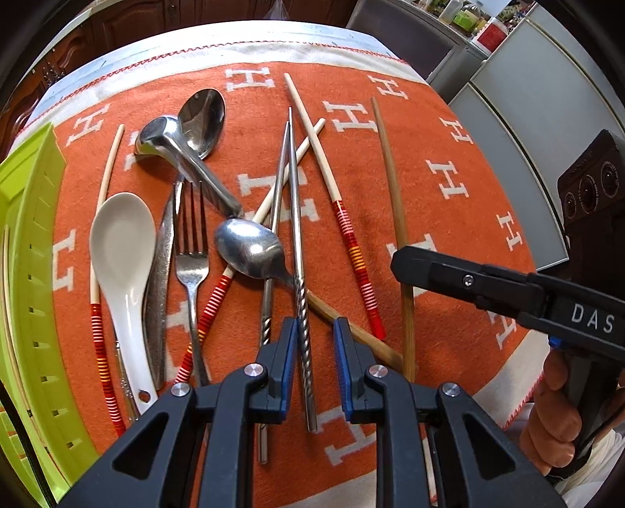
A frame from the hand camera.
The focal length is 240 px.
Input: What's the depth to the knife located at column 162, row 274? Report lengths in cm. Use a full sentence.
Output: Relative to the camera, the knife located at column 162, row 274 sits at a depth of 11.6 centimeters.
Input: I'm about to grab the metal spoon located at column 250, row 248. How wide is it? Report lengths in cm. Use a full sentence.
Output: In reality, the metal spoon located at column 250, row 248 is 2.8 centimeters wide.
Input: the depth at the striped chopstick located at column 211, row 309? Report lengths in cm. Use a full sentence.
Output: The range from the camera to the striped chopstick located at column 211, row 309 is 11.7 centimeters.
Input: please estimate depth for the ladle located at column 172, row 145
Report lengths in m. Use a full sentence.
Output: The ladle located at column 172, row 145 has a depth from the camera of 0.117 meters.
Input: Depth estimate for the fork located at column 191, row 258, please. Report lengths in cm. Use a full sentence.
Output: The z-distance from the camera to the fork located at column 191, row 258 is 12.4 centimeters.
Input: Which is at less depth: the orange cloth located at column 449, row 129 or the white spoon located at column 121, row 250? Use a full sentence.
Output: Looking at the orange cloth located at column 449, row 129 and the white spoon located at column 121, row 250, what sits nearer the lens is the white spoon.
